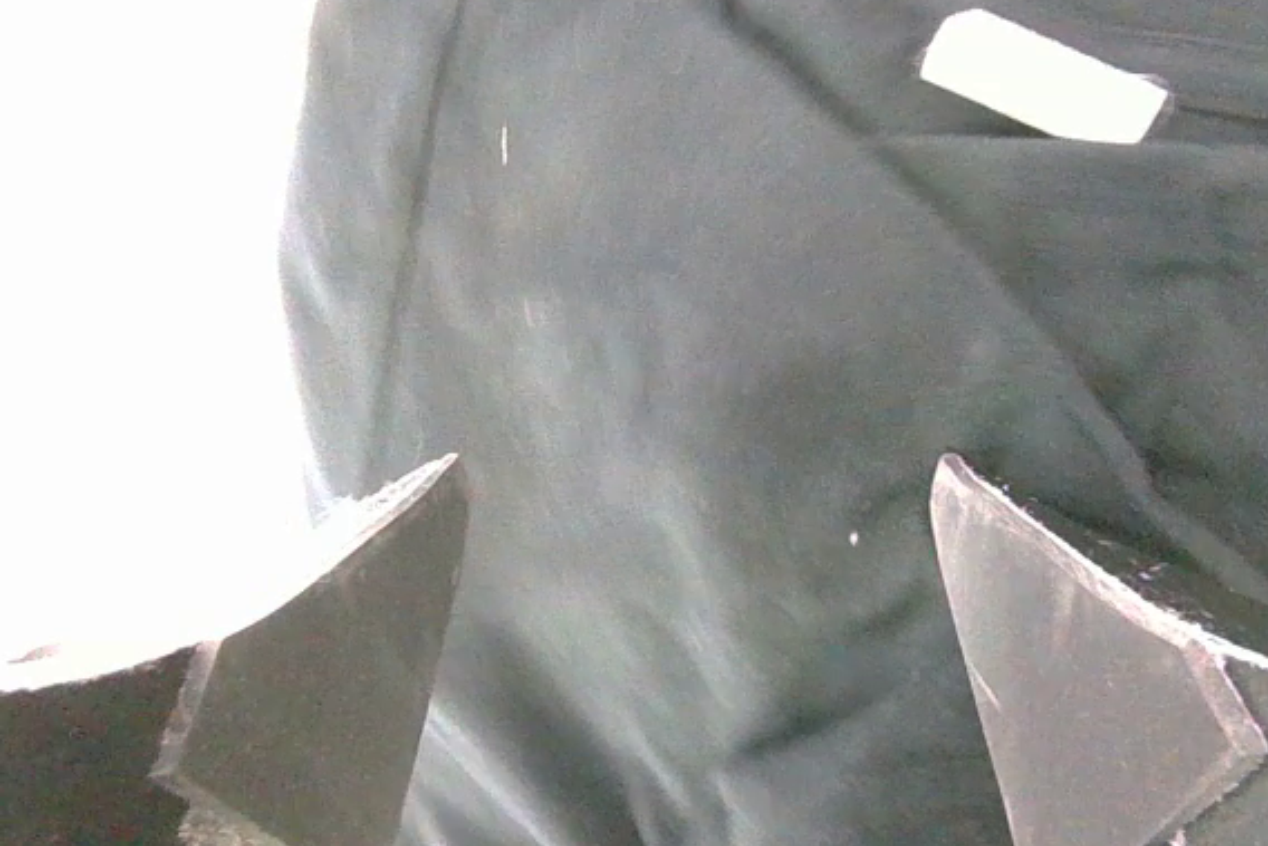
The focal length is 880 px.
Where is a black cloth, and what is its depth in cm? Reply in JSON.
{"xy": [648, 237], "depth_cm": 17.6}
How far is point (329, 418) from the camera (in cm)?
25.3
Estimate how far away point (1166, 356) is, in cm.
12.7
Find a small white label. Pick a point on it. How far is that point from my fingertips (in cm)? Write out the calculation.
Where the fingertips would meet: pixel (699, 483), depth ≈ 14.9 cm
Small white label: pixel (990, 59), depth ≈ 13.9 cm
Forward = object depth − fingertip depth = 13.9 − 14.9 = -1.0 cm
Right of the fingertips ≈ 4.7 cm
Down from the fingertips ≈ -6.9 cm
Straight-line distance = √(forward² + right² + down²) = √((-1.0)² + 4.7² + (-6.9)²) = 8.4 cm
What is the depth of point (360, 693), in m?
0.105
